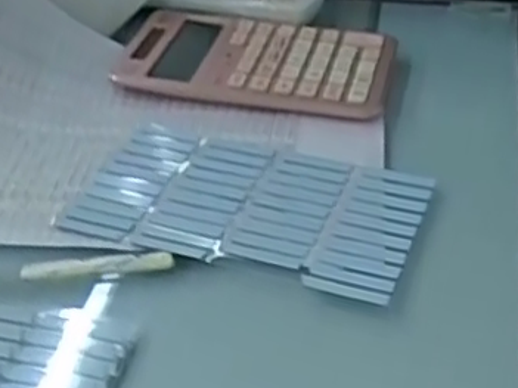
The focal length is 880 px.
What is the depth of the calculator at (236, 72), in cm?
60.0
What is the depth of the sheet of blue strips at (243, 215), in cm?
48.2
